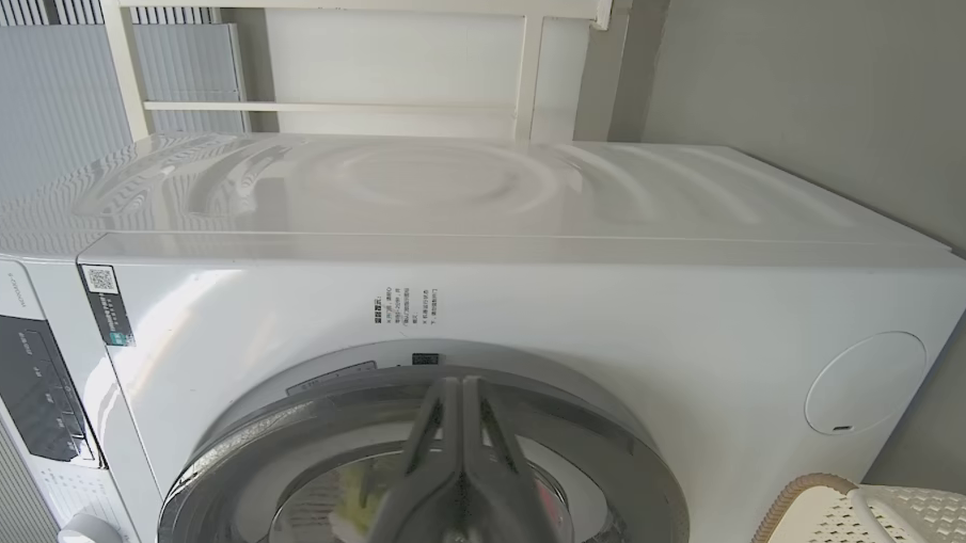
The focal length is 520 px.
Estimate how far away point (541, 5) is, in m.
0.875
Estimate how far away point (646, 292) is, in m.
0.359
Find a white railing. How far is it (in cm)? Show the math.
Pixel: (528, 3)
Opposite edges: (107, 32), (541, 32)
Apparent size = 541 - 107 = 434 px
True size ≈ 72.1 cm
Depth = focal length * true size / apparent size = 520 * 72.1 / 434 = 86.4 cm
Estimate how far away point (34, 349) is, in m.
0.372
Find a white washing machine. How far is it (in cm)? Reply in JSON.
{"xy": [220, 302], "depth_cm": 35.9}
